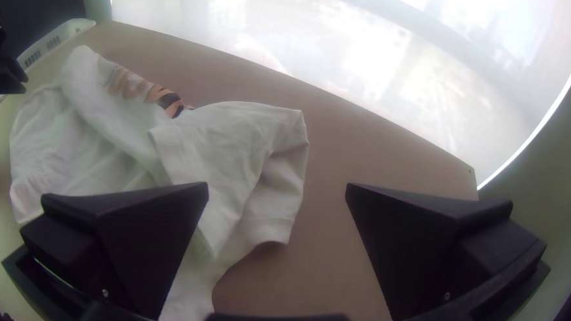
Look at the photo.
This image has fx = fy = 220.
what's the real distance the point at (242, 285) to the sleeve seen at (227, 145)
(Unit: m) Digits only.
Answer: 0.153
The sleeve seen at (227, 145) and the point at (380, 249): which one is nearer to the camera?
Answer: point at (380, 249)
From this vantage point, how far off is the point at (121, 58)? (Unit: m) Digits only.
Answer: 0.374
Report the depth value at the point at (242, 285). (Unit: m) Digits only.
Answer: 0.205
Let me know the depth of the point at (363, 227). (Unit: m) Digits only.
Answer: 0.093
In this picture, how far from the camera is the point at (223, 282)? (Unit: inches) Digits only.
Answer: 8.0
